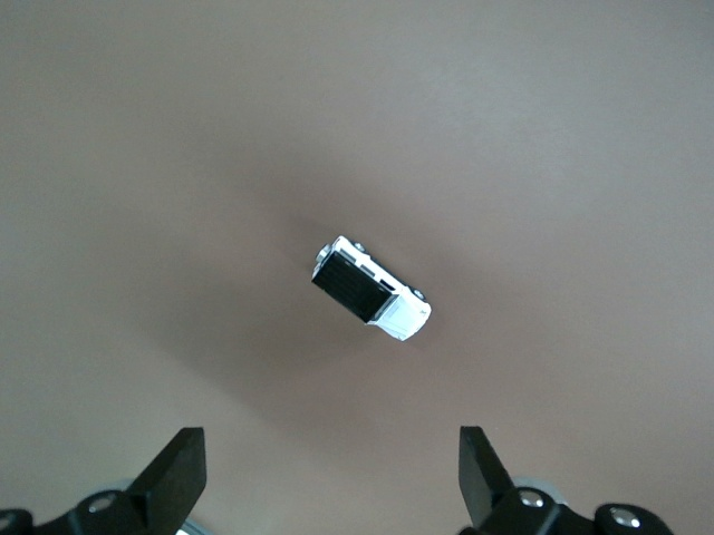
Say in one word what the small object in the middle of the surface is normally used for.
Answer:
Play
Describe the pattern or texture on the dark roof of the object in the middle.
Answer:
It has thin parallel ridges or lines running across it.
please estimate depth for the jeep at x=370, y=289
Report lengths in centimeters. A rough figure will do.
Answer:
42cm.
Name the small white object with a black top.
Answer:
A toy car
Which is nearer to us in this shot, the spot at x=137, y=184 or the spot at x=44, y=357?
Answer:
The spot at x=137, y=184.
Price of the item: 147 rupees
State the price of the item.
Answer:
The item costs 147 rupees.
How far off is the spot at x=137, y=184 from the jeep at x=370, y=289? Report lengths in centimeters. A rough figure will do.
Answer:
29cm.
